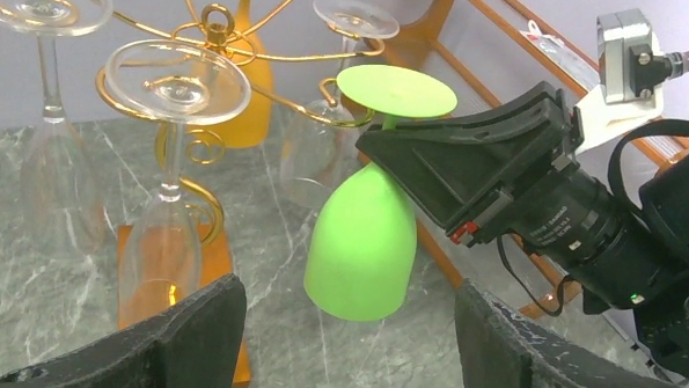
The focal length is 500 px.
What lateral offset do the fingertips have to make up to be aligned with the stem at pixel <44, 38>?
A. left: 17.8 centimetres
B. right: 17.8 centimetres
A.
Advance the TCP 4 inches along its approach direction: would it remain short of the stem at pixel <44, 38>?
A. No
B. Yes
B.
